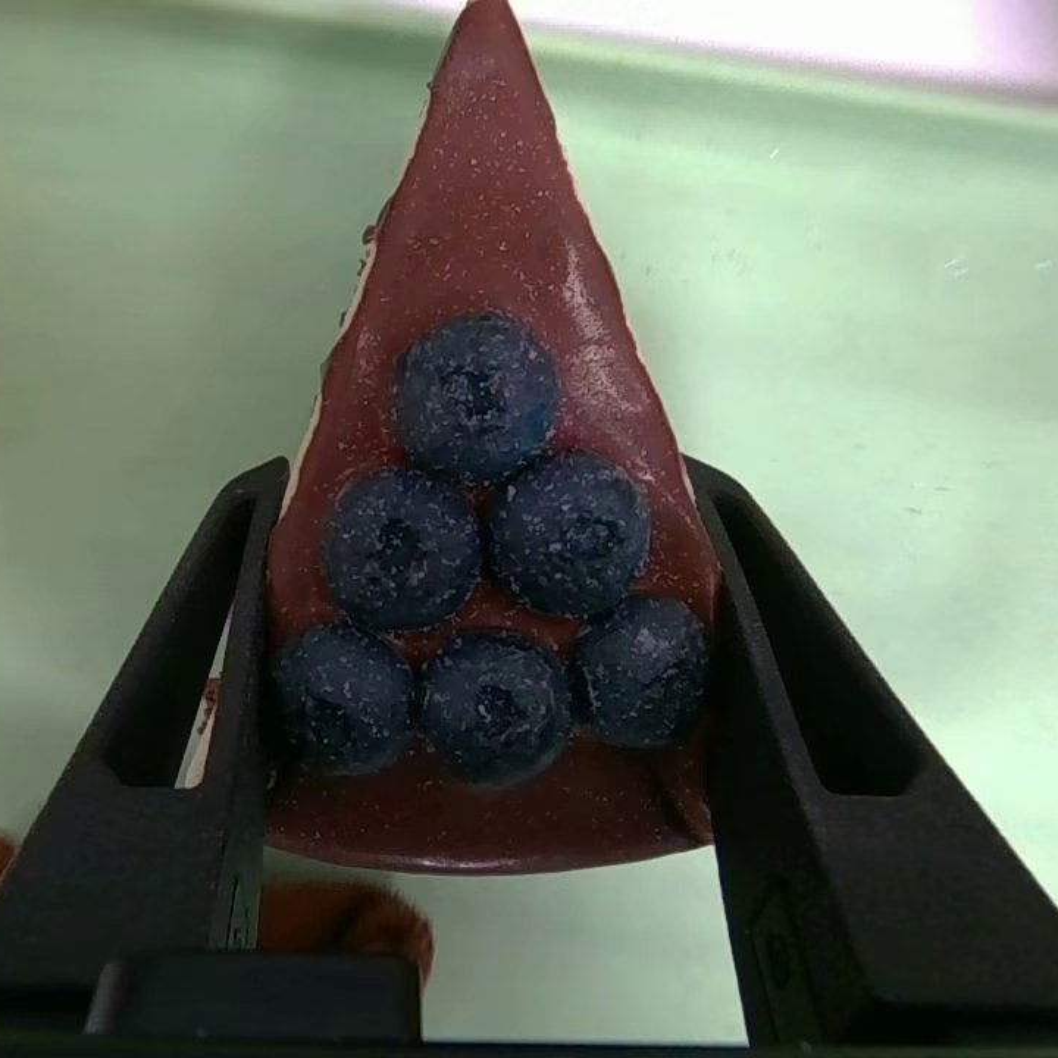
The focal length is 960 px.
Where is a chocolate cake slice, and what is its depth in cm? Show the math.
Pixel: (494, 567)
Edge pixels: (307, 436), (673, 436)
Apparent size = 673 - 307 = 366 px
Actual size: about 4.3 cm
Depth = focal length * actual size / apparent size = 960 * 4.3 / 366 = 11.3 cm
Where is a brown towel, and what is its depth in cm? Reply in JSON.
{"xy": [325, 916], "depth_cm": 14.9}
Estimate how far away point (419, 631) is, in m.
0.11
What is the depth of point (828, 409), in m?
0.16
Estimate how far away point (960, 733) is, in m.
0.16
